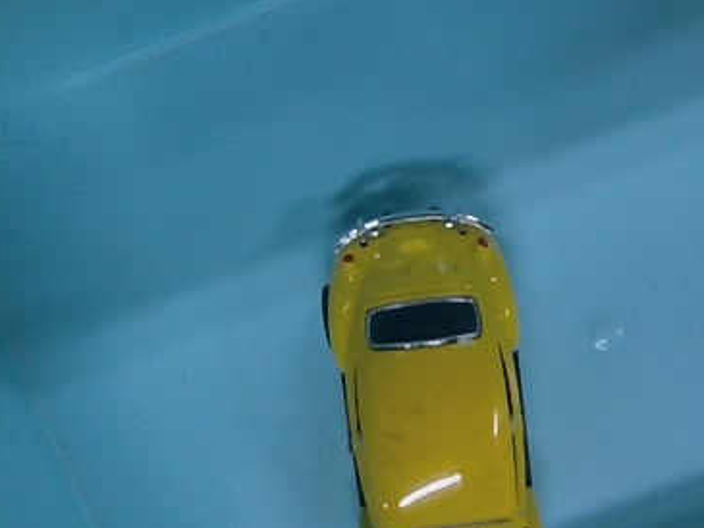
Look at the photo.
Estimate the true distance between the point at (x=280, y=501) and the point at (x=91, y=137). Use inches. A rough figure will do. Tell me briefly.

They're about 4 inches apart.

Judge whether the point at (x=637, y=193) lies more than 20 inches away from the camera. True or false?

False

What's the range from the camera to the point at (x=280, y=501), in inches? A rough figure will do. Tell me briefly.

Close to 10 inches.

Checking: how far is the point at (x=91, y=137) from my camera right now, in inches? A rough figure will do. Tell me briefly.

Looks like 9 inches.

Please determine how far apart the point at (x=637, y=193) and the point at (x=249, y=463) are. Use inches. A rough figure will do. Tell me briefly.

Straight line: 5 inches.

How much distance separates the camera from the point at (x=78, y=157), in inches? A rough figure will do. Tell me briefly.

Looks like 9 inches.

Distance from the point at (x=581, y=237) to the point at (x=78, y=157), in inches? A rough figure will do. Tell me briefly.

roughly 5 inches

